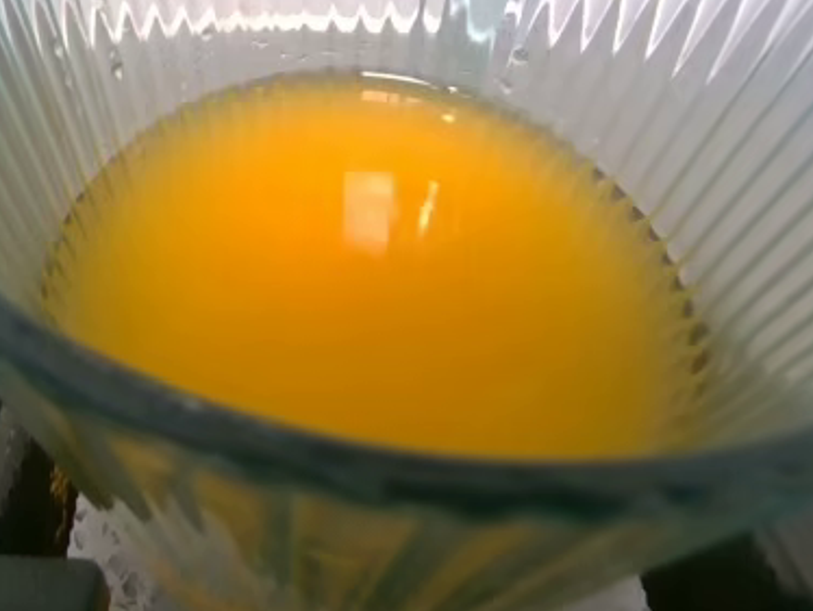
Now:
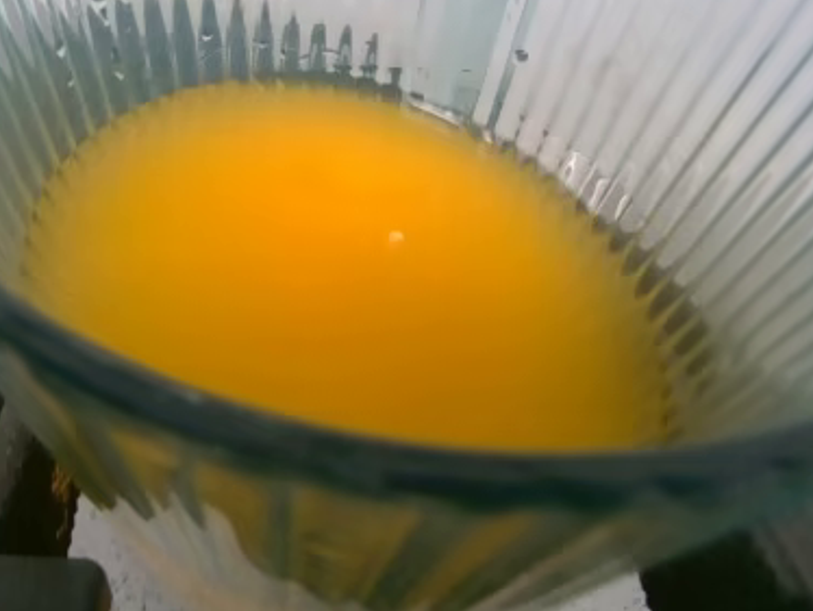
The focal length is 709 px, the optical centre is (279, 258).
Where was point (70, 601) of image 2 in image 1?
on the gripper
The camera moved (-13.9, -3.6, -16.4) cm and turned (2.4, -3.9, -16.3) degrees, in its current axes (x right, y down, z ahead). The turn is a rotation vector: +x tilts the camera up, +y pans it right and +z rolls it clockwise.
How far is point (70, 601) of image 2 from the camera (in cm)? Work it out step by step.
Same point in image 1: it moves with the camera, so can't triangulate
Depth ≈ 6.1 cm
